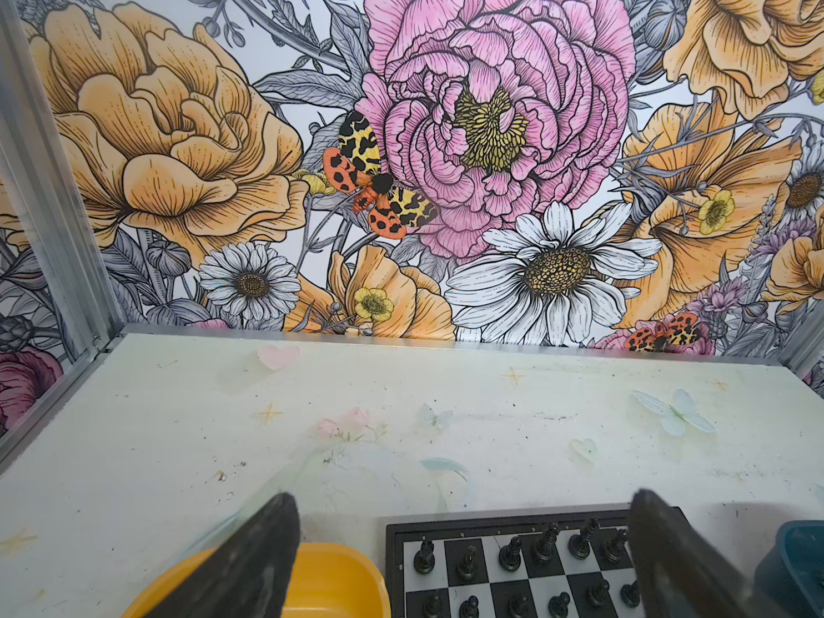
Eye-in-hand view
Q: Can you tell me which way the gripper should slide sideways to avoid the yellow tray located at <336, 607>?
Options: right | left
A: right
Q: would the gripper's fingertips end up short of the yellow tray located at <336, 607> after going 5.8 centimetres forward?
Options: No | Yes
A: Yes
